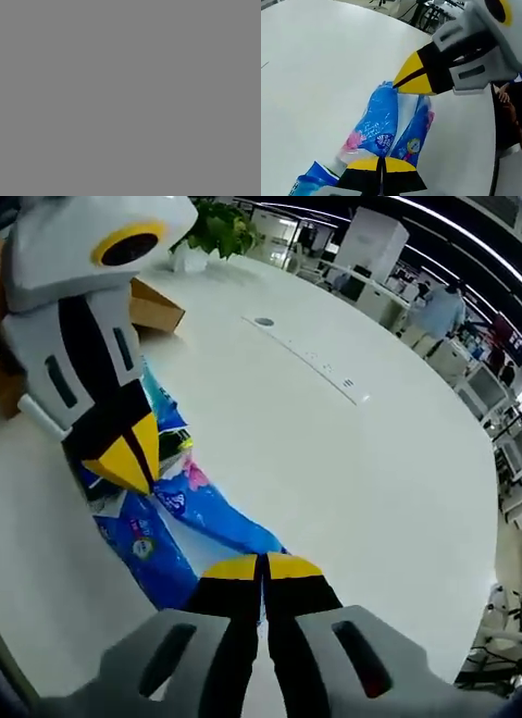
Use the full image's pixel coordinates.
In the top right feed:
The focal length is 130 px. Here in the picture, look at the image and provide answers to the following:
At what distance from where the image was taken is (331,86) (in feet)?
0.683

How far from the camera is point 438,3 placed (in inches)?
18.61

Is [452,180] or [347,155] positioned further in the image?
[452,180]

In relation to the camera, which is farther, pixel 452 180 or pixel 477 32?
pixel 452 180

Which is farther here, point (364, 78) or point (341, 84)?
point (364, 78)

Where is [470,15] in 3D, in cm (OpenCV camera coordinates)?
(7.9, -7.9, 9.4)

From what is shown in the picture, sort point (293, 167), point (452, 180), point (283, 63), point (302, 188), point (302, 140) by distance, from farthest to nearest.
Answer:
point (283, 63) → point (452, 180) → point (302, 140) → point (293, 167) → point (302, 188)

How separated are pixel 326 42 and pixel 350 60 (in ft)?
0.300

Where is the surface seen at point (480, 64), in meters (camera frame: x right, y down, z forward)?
(0.080, -0.028, 0.094)

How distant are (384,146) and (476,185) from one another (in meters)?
0.213

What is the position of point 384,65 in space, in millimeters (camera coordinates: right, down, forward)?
(-14, -69, 273)

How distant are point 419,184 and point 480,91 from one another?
0.091m

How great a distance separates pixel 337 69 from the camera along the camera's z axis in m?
0.232

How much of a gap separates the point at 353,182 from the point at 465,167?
0.710 ft

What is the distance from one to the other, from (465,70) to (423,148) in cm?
13.7

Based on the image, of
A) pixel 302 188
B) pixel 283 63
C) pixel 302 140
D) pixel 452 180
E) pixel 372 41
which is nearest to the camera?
pixel 302 188

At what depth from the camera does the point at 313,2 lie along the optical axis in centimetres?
42.5

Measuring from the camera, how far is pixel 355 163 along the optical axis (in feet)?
0.280

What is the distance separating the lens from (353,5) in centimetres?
46.2

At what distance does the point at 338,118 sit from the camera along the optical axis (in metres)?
0.181

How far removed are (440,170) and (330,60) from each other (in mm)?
285

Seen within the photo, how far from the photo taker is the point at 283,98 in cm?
16.6

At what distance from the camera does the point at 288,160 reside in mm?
121
